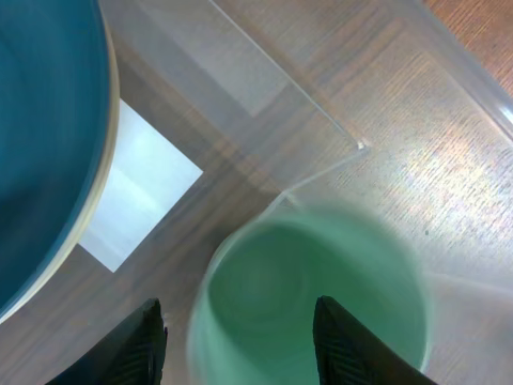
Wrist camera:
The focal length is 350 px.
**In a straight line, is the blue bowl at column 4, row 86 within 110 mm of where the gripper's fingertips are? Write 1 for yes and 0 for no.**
0

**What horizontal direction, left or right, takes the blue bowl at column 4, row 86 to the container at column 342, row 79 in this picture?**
right

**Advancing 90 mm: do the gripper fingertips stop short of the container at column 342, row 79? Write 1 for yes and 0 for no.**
1

